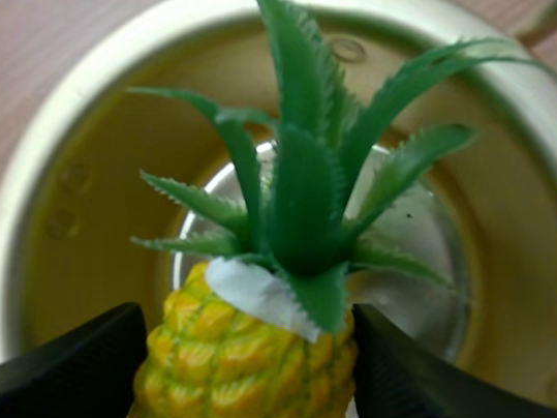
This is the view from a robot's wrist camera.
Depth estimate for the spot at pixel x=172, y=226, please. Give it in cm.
about 17.4 cm

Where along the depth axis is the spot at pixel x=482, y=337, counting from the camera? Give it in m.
about 0.138 m

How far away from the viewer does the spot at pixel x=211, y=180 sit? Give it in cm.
about 17.3 cm

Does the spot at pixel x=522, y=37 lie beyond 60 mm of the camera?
yes

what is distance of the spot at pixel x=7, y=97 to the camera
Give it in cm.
about 21.9 cm

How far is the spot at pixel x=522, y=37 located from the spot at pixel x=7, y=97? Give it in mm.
about 250 mm

